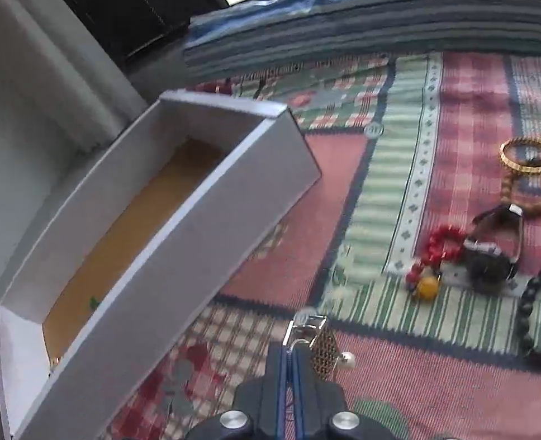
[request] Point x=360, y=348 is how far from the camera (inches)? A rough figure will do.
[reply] 10 in
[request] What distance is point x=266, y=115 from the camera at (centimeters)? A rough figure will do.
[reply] 33 cm
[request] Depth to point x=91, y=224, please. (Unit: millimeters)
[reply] 534 mm
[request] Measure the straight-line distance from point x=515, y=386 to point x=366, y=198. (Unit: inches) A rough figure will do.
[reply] 9 in
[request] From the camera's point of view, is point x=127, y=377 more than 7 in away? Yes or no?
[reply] Yes
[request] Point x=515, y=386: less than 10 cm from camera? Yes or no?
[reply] No
